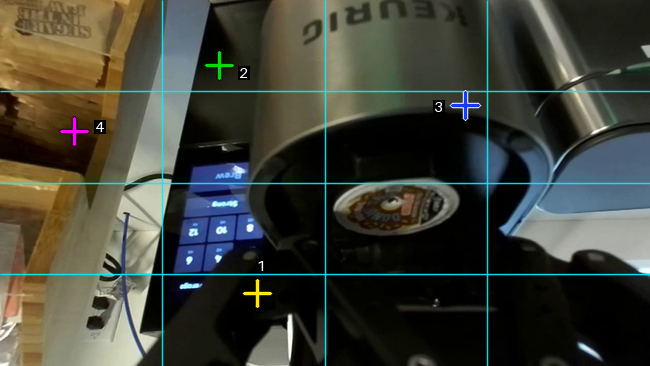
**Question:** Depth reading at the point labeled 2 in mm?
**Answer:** Roughly 301 millimetres.

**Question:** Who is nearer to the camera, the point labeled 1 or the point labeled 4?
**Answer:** The point labeled 1.

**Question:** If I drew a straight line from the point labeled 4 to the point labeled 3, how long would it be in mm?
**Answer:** Roughly 287 millimetres.

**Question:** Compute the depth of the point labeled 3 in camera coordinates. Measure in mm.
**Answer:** Roughly 106 millimetres.

